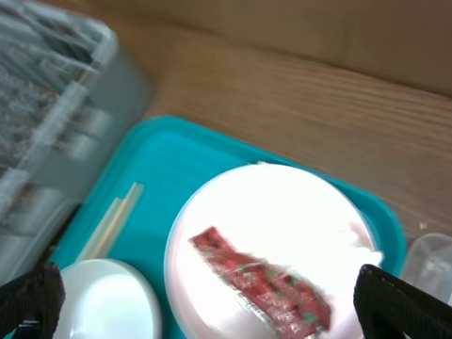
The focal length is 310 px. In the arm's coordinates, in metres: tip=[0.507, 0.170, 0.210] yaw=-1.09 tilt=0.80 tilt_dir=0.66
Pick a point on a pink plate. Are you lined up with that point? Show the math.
Pink plate: at (282, 215)
Where the gripper would land, going straight down: (244, 281)
Error right in the image: about 0.036 m
Error up in the image: about 0.061 m
Image right, in the arm's axes = (cos(yaw), sin(yaw)) = (cos(-1.09), sin(-1.09)) = (0.462, -0.887)
Image up, in the arm's axes = (-sin(yaw), cos(yaw)) = (0.887, 0.462)
Move = error right * image right + error up * image up = 0.036 * (0.462, -0.887) + 0.061 * (0.887, 0.462) = (0.071, -0.004) m
New position = tip + move = (0.507, 0.170) + (0.071, -0.004) = (0.578, 0.166) m
Length of the move = sqrt(0.071^2 + (-0.004)^2) = 0.071 m
Lined up (within 0.02 m)? 0.071 >= 0.02, so no
